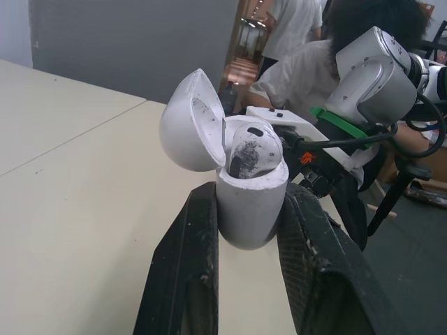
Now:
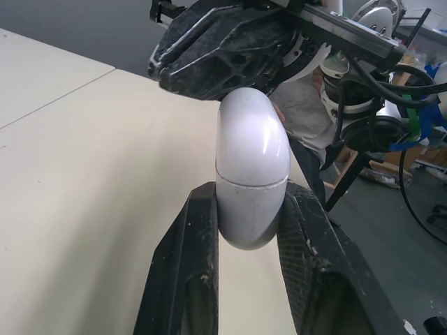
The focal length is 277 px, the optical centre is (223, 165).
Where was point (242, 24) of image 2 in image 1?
moved
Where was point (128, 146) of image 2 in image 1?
[149, 168]
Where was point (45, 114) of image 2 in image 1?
[79, 142]
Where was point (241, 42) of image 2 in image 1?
moved
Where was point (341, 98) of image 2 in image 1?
moved
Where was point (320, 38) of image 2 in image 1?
moved
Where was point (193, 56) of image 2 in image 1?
moved
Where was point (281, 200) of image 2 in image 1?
on the gripper
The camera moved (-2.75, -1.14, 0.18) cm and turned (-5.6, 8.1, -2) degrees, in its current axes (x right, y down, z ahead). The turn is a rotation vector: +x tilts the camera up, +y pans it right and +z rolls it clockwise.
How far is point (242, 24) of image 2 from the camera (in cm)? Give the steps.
Match in image 1: it moved, so can't triangulate
Estimated depth ≈ 9.2 cm
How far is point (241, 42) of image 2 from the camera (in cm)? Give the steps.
Match in image 1: it moved, so can't triangulate
Estimated depth ≈ 9.0 cm
